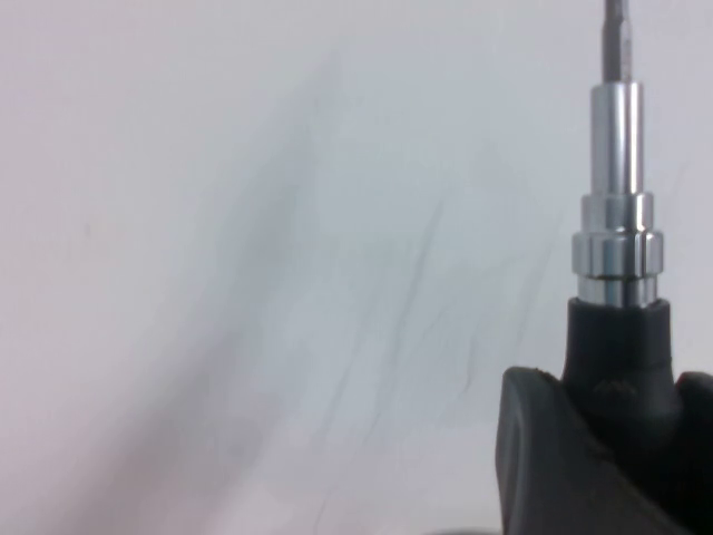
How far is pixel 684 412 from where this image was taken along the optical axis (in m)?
0.109

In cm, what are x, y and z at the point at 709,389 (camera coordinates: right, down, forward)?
(5.3, 1.6, 10.2)

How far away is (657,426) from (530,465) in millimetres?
42

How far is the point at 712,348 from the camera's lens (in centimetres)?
26.4

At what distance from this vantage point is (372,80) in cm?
18.8

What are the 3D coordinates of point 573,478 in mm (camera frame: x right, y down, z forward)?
(24, 21, 74)

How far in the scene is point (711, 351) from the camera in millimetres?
265

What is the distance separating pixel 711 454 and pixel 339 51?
0.134 meters

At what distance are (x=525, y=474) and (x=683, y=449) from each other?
0.156ft

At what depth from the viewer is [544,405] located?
9.5 centimetres

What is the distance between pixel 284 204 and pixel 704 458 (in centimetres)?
12.6

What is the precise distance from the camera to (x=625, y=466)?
10.7 centimetres

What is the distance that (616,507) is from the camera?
67mm

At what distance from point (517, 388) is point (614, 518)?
38 mm

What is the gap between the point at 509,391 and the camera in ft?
0.343

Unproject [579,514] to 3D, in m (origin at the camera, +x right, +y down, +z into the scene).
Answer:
(0.022, 0.022, 0.066)

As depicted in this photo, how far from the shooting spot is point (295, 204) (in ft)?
0.637
